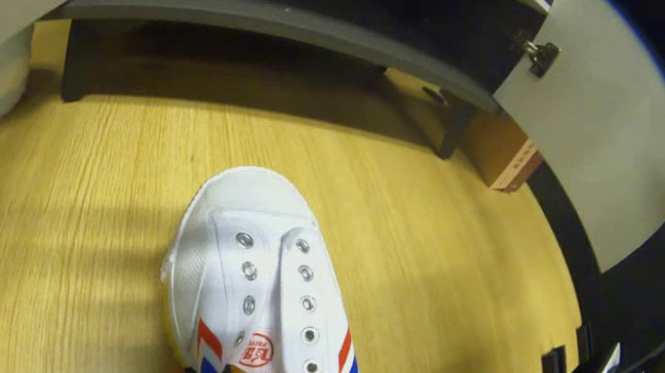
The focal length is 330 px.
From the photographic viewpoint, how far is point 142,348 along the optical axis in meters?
0.138

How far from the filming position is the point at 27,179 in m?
0.160

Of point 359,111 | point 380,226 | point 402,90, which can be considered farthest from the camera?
point 402,90

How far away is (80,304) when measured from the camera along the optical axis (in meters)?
0.134

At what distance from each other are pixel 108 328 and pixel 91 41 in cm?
26.0

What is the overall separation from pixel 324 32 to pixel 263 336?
0.244 m

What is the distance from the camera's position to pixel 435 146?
47.5cm

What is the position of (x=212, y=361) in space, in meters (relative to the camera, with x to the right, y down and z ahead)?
(-0.044, 0.081, 0.110)

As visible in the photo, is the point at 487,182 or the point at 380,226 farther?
the point at 487,182

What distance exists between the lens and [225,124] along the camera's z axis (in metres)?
0.290

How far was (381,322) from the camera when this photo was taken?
0.233 m

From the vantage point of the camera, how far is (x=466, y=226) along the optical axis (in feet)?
1.246

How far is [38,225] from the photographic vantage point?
0.146m

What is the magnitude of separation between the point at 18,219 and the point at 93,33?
0.187 metres

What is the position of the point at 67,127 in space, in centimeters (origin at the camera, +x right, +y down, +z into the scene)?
(-21.3, -6.6, 20.5)

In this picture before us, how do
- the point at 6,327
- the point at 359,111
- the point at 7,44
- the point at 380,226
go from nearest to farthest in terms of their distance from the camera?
1. the point at 6,327
2. the point at 7,44
3. the point at 380,226
4. the point at 359,111

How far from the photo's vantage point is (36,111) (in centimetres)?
19.9

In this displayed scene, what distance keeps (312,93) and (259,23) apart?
0.187m

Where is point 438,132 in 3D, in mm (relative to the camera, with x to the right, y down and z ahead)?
(179, -100, 514)

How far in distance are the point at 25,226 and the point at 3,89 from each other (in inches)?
5.87

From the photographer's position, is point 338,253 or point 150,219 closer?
point 150,219

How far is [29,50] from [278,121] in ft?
0.840

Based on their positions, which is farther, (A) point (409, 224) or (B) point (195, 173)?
(A) point (409, 224)
